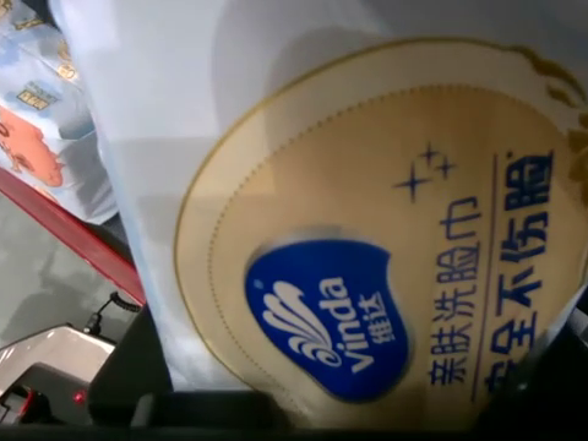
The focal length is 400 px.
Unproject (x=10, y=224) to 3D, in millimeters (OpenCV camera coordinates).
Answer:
(-824, 13, 1172)

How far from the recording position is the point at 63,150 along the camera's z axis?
0.227m

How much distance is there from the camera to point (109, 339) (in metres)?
0.944

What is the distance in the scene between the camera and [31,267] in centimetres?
115.3

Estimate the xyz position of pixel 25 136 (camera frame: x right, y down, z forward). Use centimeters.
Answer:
(-15.4, -4.8, 23.1)

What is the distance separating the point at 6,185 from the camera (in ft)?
1.135

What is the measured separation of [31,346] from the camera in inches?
35.22

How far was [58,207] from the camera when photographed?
322 mm

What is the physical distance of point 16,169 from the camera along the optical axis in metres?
0.269

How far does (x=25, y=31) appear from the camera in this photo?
24.1cm

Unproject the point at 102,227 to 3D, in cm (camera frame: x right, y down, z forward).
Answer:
(-15.2, 0.5, 31.9)

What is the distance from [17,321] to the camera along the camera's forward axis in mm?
1111
